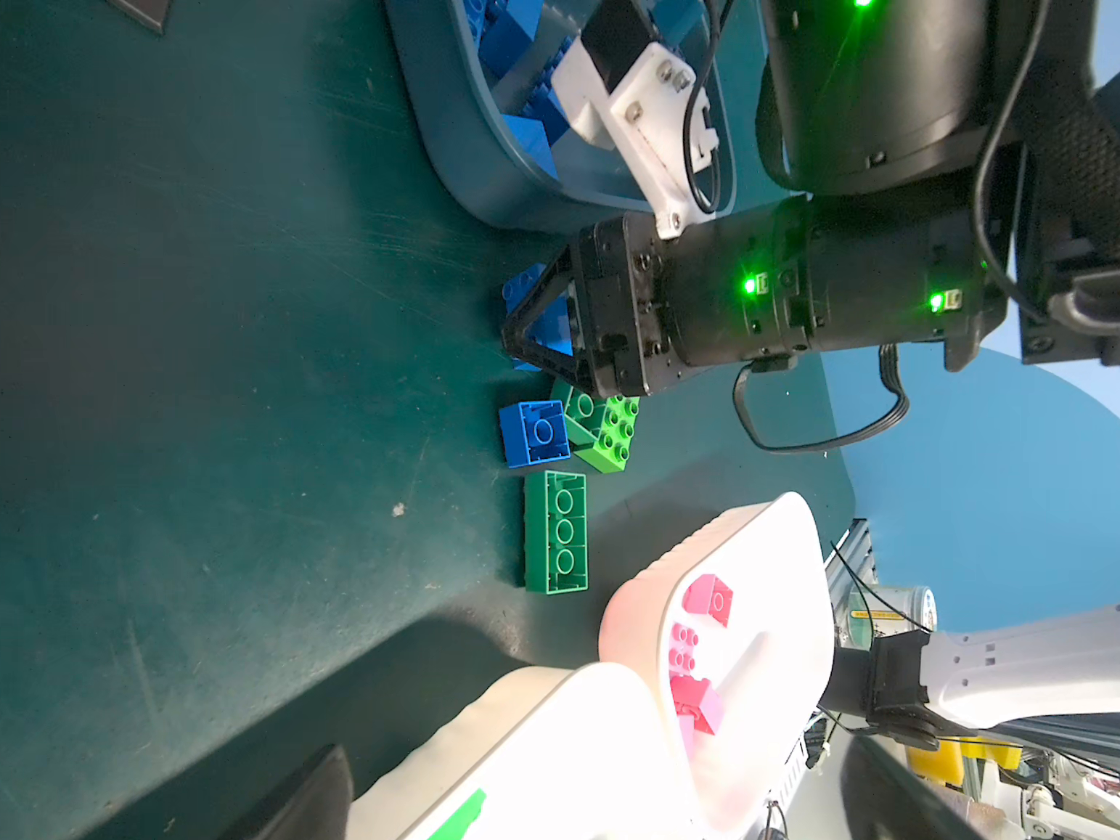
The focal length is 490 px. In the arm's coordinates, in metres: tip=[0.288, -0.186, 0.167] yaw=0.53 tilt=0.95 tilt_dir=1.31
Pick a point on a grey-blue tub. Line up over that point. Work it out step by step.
Grey-blue tub: at (465, 165)
Going straight down, the gripper lands at: (325, 639)
Gap right in the picture ~ 0.036 m
Gap up in the picture ~ 0.205 m
Picture right, in the arm's axes = (cos(yaw), sin(yaw)) = (cos(0.53), sin(0.53)) = (0.863, 0.506)
Picture up, in the arm's axes = (-sin(yaw), cos(yaw)) = (-0.506, 0.863)
Move = gap right * picture right + gap up * picture up = 0.036 * (0.863, 0.506) + 0.205 * (-0.506, 0.863) = (-0.073, 0.195) m
New position = tip + move = (0.288, -0.186) + (-0.073, 0.195) = (0.215, 0.009) m
Length of the move = sqrt((-0.073)**2 + 0.195**2) = 0.208 m
Lined up before the move (within 0.02 m)? 0.208 >= 0.02, so no
